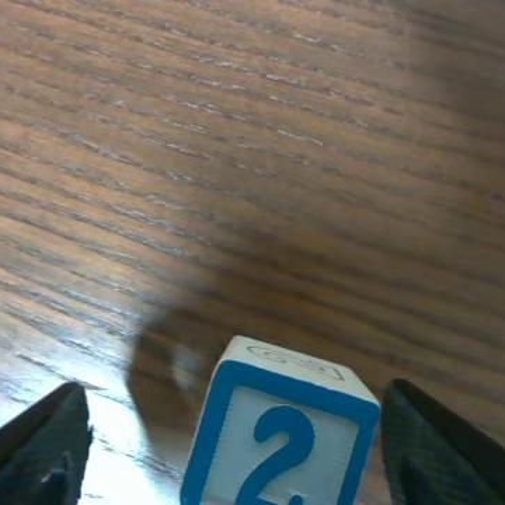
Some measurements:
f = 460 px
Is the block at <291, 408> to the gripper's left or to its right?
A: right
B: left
A
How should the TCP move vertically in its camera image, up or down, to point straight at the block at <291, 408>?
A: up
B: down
A
